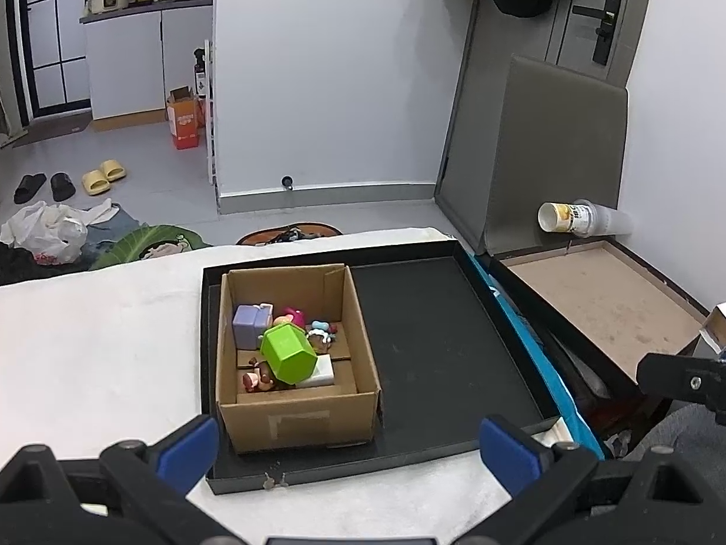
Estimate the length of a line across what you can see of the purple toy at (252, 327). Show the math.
Actual size ≈ 5.7 cm
Edge pixels: (252, 305), (252, 350)
Size in pixels = 350 - 305 = 45 px
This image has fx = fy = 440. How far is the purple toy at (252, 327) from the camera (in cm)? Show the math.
Distance = focal length · actual size / size in pixels = 440 · 5.7 / 45 = 55.7 cm
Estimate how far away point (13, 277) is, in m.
1.08
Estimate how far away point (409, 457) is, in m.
0.45
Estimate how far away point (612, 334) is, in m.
0.67
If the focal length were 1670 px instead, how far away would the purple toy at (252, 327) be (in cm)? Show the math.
Distance = focal length · actual size / size in pixels = 1670 · 5.7 / 45 = 211.5 cm
